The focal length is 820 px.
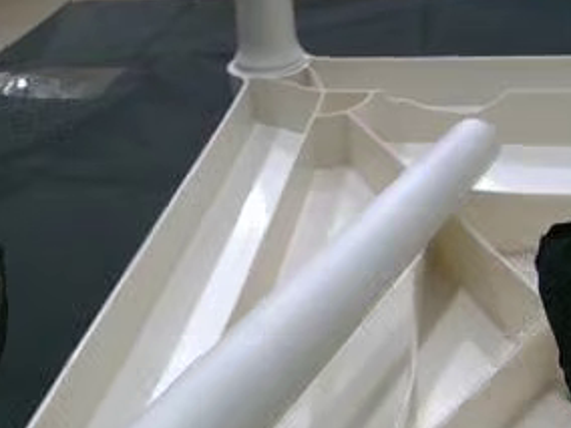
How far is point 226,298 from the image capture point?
0.35 meters

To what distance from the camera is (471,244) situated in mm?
322

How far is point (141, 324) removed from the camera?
0.32 m

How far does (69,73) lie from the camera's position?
2.101 feet

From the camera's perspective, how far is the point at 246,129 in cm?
47.9

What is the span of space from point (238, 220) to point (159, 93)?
0.21 metres

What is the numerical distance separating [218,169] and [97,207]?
0.08 meters

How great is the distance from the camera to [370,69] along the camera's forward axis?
1.709 feet

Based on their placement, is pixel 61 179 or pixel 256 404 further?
pixel 61 179

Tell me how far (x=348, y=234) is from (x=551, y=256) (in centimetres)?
17.6

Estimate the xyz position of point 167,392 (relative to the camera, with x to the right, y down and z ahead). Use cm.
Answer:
(-3.0, 4.5, 20.7)

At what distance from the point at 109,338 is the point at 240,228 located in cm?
11.7

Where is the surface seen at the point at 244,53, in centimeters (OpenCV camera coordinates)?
(-2.6, -10.4, 51.8)

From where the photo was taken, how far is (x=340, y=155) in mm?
444

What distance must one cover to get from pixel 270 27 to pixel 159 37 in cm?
22.0

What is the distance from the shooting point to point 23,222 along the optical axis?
0.45m

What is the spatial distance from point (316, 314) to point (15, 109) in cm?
41.9

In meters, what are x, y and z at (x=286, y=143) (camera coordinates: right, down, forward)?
(0.001, -0.041, 0.471)

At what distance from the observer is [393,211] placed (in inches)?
11.47
